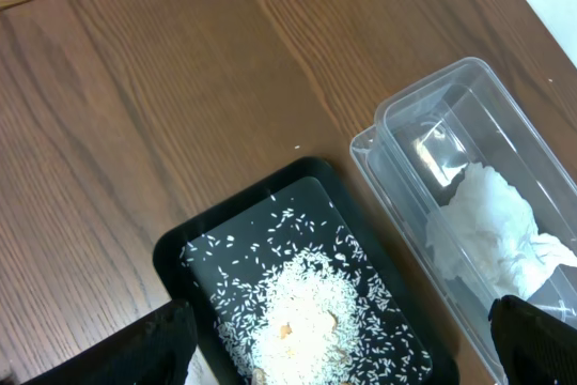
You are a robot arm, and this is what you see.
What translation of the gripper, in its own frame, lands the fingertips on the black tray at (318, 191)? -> Left: 2.4 cm / down: 9.5 cm / forward: 27.3 cm
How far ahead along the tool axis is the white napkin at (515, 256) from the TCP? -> 23.0 cm
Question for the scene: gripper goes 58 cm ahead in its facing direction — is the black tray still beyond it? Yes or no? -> No
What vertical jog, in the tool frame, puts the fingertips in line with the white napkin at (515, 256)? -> Down: 14.9 cm
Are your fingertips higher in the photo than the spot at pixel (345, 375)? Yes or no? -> Yes
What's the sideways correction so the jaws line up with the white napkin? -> Right: 18.5 cm
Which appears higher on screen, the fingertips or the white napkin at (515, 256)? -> The white napkin at (515, 256)
